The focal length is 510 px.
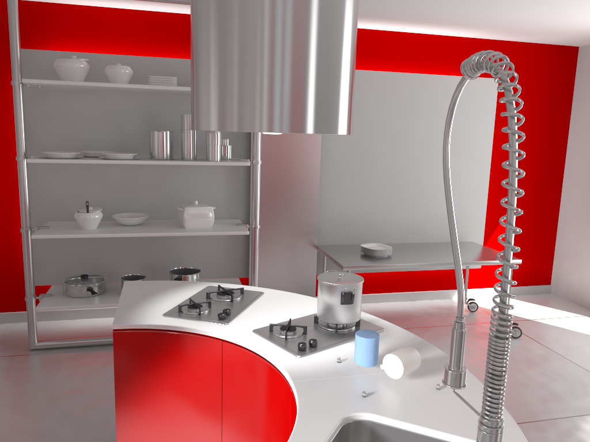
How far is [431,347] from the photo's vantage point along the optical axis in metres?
1.90

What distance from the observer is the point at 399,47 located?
473 cm

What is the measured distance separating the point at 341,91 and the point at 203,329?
105 cm

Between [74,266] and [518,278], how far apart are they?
441cm

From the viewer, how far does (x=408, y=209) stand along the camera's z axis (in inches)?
185

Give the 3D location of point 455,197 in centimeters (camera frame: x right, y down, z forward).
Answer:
(151, -22, 480)

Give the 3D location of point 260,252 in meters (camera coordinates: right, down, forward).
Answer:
(-0.29, 0.27, 4.36)

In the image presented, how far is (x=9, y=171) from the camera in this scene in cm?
412

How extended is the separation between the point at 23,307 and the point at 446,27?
436cm

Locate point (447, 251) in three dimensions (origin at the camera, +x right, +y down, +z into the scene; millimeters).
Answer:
(1323, 262, 4420)

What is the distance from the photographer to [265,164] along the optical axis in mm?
4245

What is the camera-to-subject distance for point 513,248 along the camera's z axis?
80 centimetres

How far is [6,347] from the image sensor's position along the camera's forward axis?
3.84 meters

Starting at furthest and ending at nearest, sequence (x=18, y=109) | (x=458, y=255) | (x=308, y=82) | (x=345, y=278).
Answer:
(x=18, y=109) > (x=345, y=278) > (x=308, y=82) > (x=458, y=255)

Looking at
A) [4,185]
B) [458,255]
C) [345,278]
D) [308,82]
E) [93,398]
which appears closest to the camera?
[458,255]

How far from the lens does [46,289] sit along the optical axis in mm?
4349

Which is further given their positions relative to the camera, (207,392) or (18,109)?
(18,109)

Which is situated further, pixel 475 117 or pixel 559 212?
pixel 559 212

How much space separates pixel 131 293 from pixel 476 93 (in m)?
3.64

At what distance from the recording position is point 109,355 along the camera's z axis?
148 inches

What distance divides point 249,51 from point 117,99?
2.57 m

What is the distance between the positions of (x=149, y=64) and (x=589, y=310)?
4.70 m

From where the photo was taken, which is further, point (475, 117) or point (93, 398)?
point (475, 117)
